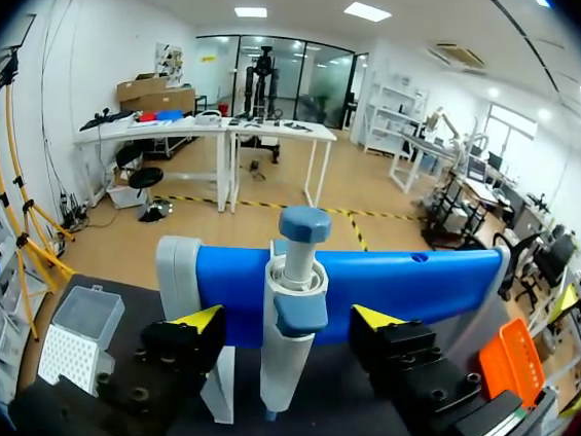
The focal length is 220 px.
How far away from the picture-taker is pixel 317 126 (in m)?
1.727

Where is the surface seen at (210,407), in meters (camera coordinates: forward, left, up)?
(0.163, 0.090, -0.212)

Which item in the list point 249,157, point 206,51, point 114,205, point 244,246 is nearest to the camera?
point 244,246

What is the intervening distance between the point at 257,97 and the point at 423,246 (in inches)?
102.28

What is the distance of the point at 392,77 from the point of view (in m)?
3.364

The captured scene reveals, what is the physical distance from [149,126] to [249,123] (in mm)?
780

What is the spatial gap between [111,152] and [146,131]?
4.342 feet

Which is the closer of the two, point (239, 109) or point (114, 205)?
point (114, 205)

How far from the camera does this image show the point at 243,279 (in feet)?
0.330

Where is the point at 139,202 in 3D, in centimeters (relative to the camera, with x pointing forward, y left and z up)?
(169.3, 141.5, 16.6)

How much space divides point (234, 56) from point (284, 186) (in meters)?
4.195

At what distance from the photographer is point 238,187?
2163 mm

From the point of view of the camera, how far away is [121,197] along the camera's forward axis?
5.205 ft

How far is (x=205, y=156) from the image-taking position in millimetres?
2768

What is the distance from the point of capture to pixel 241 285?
3.97 inches

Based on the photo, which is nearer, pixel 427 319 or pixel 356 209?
pixel 427 319

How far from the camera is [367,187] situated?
105.65 inches
